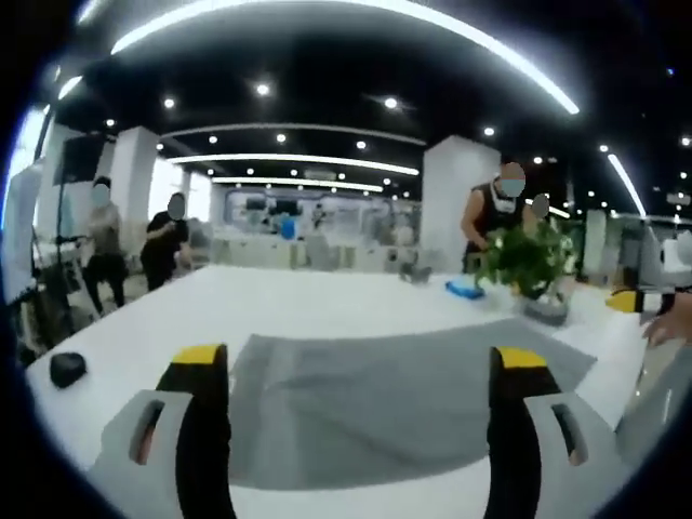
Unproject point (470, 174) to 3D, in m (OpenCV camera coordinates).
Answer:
(1.872, -1.290, 3.257)

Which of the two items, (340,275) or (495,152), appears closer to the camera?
(340,275)

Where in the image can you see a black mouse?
[67,369]

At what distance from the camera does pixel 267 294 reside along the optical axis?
0.71 metres

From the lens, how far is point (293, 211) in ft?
17.20

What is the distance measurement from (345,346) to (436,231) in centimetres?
355.9

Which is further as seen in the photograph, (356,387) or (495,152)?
(495,152)

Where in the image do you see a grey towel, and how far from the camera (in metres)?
[378,400], 0.277 metres

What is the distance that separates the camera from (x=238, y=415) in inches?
8.14

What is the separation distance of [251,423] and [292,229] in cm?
308.4

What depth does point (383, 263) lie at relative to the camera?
9.380 ft

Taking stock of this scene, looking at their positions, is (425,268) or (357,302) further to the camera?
(425,268)

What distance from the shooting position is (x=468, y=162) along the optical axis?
3.24 m

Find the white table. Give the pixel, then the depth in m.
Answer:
(292,303), 0.665 m

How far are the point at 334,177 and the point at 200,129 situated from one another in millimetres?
3281

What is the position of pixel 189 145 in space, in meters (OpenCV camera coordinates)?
(-3.501, -2.280, 3.490)

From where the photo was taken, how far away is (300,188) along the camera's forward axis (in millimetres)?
5228

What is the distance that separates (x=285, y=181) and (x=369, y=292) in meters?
5.03

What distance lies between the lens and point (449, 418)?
22.8 cm

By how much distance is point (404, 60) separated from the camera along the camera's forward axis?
2.02 m
